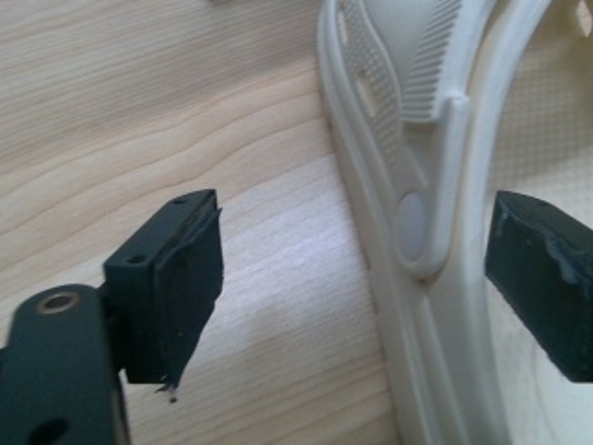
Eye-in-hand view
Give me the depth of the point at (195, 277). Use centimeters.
Approximately 8.8cm.
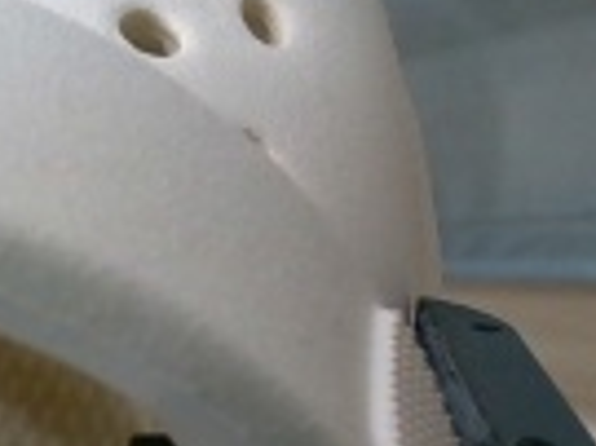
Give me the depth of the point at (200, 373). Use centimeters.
Approximately 5.8cm.
